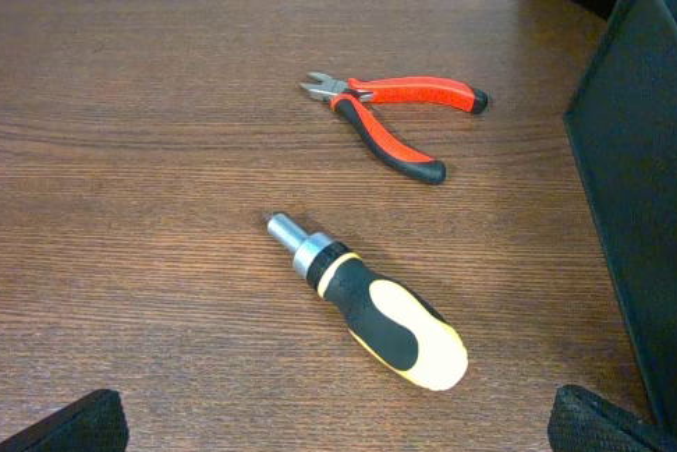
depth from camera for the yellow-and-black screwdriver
17.3 cm.
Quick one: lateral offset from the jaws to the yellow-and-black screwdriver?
Right 2.3 cm.
